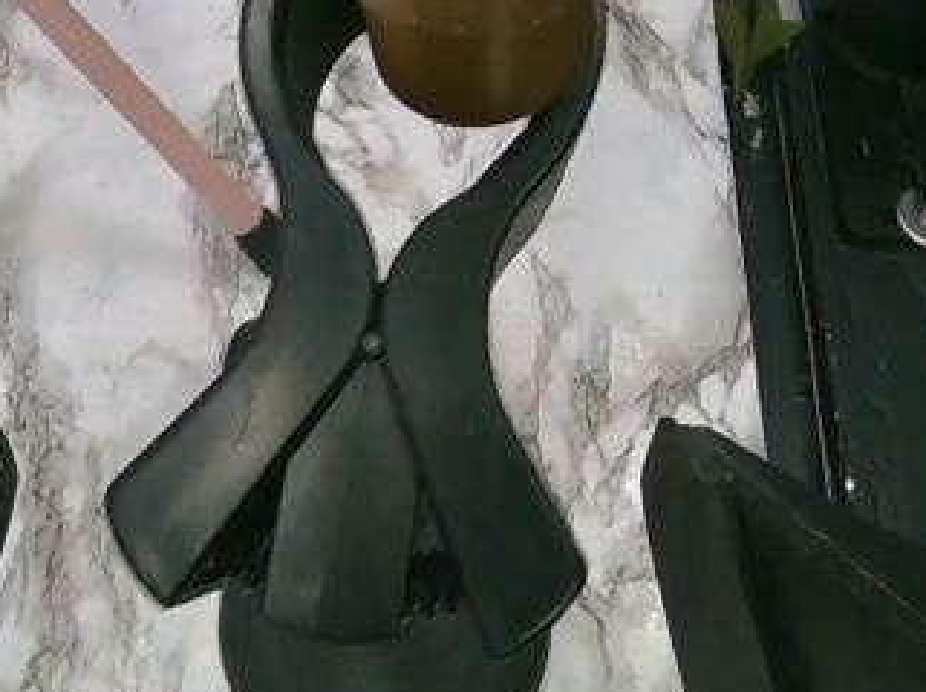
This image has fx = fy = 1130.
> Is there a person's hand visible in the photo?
No, no hand is visible.
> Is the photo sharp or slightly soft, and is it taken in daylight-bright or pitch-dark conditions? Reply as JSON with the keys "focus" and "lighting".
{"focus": "slightly soft", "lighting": "bright enough to see clearly"}
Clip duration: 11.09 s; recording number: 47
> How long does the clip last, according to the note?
The clip lasts 11.09 s.
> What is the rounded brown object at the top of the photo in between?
The curved black gripper jaws
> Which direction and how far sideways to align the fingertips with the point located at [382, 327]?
Compared with the fingertips, the point located at [382, 327] sits off to the side by 0.3 inches to the right.
